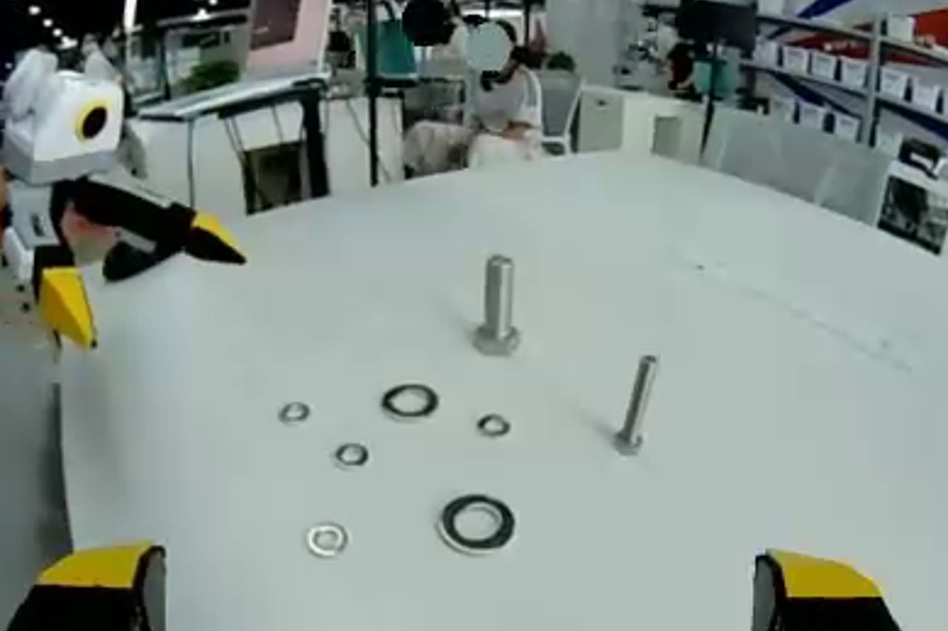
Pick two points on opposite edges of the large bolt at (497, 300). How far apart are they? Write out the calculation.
Actual size: about 6.9 cm
Endpoints: (497, 257), (497, 354)
Size in pixels = 354 - 257 = 97 px
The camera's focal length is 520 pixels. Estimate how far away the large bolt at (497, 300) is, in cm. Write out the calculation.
Distance from the camera = focal length * actual size / size in pixels = 520 * 6.9 / 97 = 37.0 cm
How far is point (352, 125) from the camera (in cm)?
210.3
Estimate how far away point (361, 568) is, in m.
0.21
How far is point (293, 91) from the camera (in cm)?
72.3
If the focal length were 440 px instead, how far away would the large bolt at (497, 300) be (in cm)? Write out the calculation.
Distance from the camera = focal length * actual size / size in pixels = 440 * 6.9 / 97 = 31.3 cm
